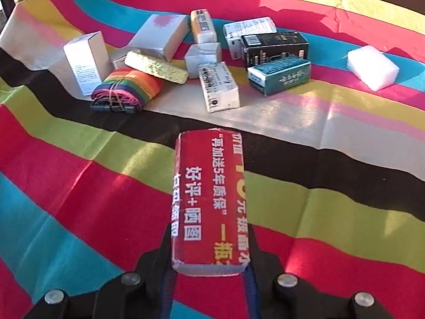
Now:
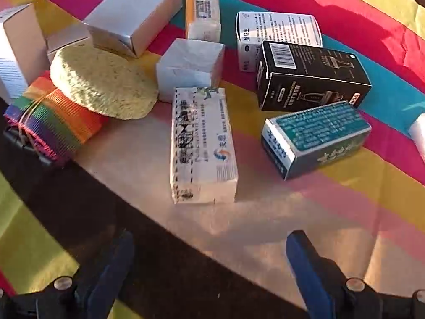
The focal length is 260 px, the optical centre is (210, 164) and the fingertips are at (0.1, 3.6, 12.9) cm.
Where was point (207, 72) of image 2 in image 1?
[213, 54]
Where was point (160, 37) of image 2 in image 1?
[179, 49]
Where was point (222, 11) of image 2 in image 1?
[215, 26]
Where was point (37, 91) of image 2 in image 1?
[115, 76]
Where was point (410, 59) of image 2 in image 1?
[343, 27]
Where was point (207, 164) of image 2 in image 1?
[222, 85]
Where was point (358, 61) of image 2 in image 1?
[299, 34]
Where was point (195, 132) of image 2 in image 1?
[213, 77]
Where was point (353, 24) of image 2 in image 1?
[299, 17]
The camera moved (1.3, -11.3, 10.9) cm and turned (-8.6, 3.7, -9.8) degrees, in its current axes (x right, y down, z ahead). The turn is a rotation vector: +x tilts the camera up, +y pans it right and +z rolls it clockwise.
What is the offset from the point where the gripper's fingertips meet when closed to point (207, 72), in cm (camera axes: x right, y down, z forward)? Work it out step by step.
Same point in image 1: (213, 54)
Lens distortion: too large to triangulate
Depth by eye: about 15.8 cm
Right of the camera: about -0.2 cm
Down from the camera: about -5.9 cm
From the fingertips = (right, down, depth) - fingertips = (-0.2, -5.9, 15.8) - (0.1, 3.6, 12.9) = (-0.3, -9.5, 2.9) cm
Between the fingers? no
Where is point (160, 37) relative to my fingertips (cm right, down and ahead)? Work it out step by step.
Same point in image 1: (179, 49)
Lens distortion: large, but it has little effect on this depth
Without the rotation = (179, 49) rotated by (8.6, -3.7, 9.8) degrees = (184, -8)
Shift in y = -8 - 37 = -45 px
Pixels from centre = -8 - 164 = -172 px
Depth = (focal length * move down - pixels from centre * move ahead) / shift = (260 * (-11.3) - (-172) * 10.9) / (-45) = (-2938 - (-1874.8)) / (-45) = -1063.2 / (-45) = 23.6 cm
Right of the camera: about -5.1 cm
Down from the camera: about -12.9 cm
From the fingertips = (right, down, depth) - fingertips = (-5.1, -12.9, 23.6) - (0.1, 3.6, 12.9) = (-5.2, -16.5, 10.7) cm
Between the fingers? no
